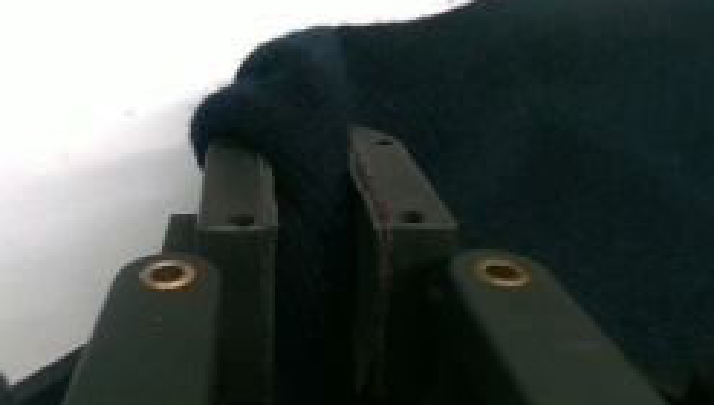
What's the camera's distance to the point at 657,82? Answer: Its depth is about 170 millimetres.
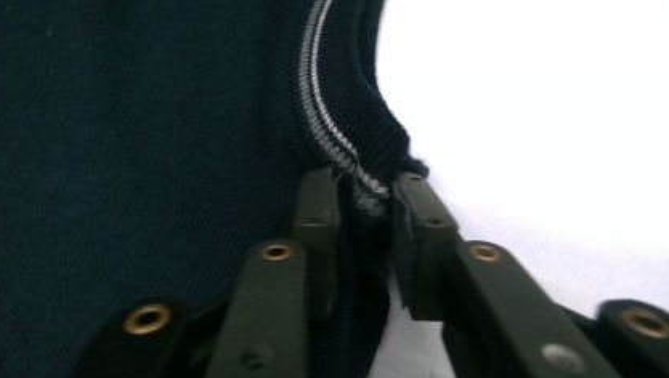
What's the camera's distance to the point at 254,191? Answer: Its depth is about 114 millimetres.
